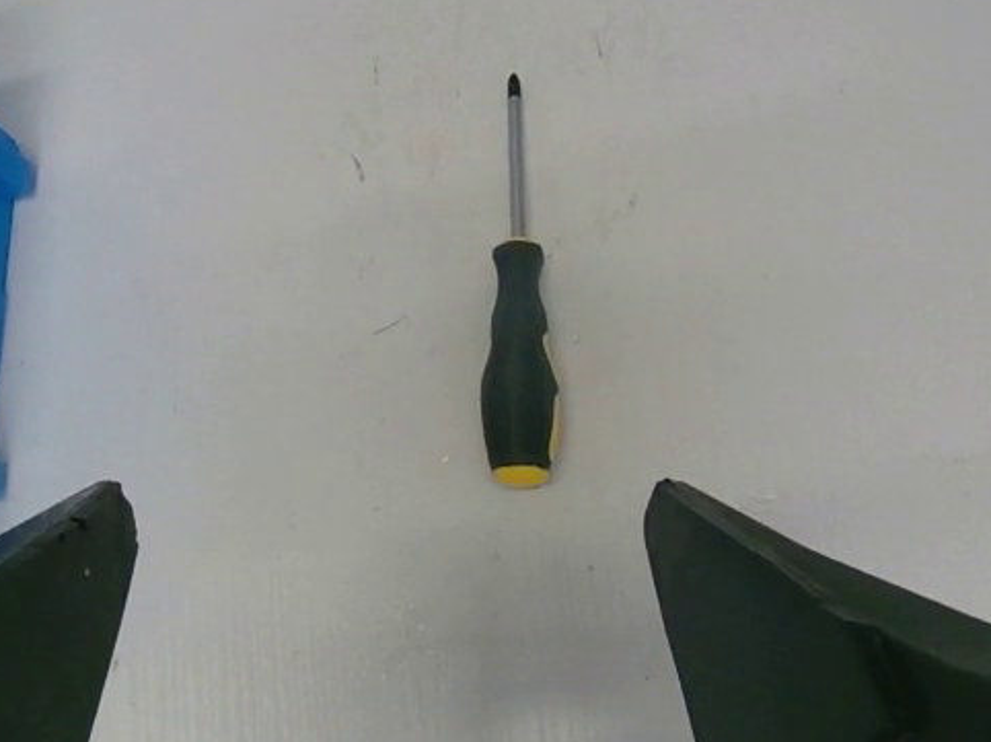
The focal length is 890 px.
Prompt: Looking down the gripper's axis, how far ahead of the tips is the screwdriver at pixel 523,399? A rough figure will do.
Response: About 9 cm.

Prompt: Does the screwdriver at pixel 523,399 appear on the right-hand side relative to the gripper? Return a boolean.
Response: True

